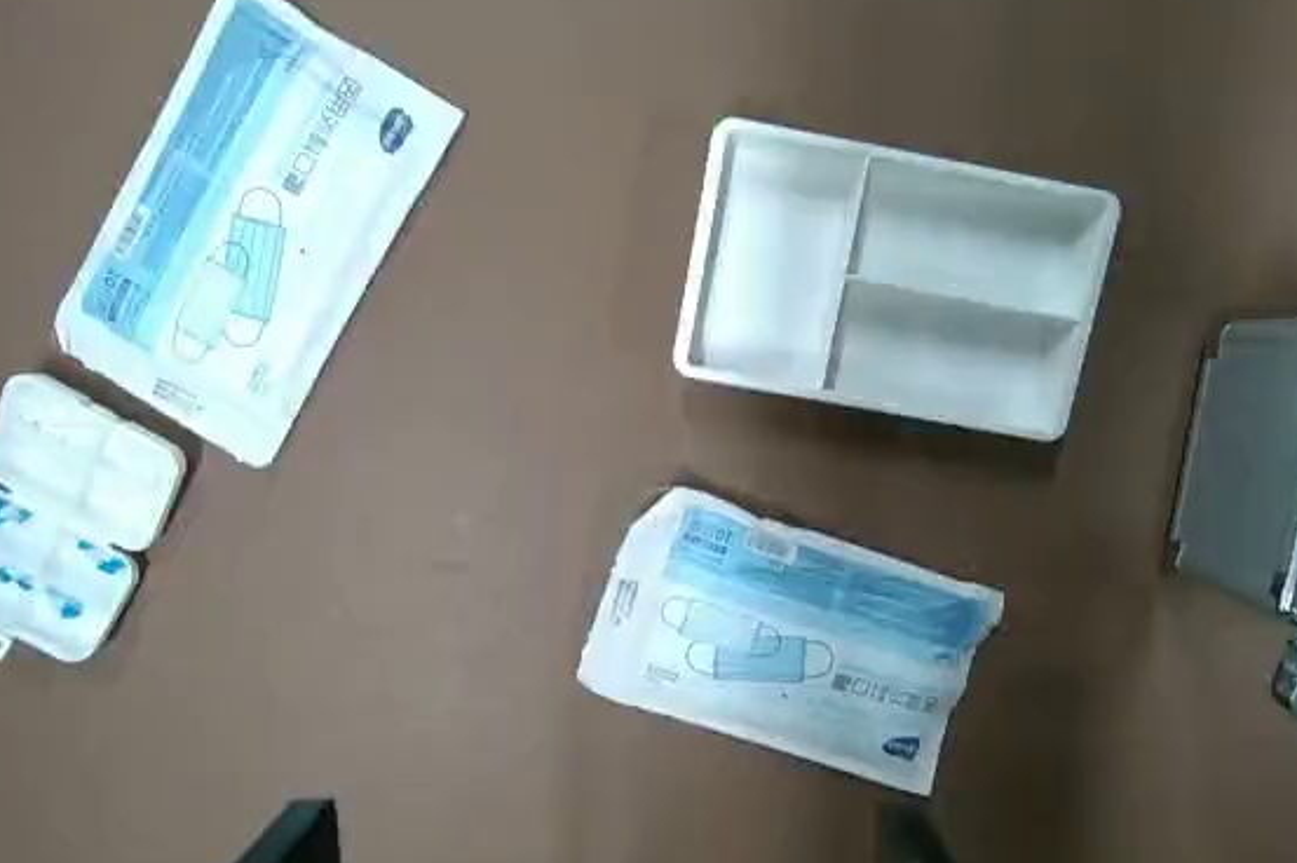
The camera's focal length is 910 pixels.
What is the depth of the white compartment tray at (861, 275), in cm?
53.1
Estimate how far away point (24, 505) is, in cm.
55.6
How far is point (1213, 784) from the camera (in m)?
0.611
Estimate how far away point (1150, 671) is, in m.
0.596
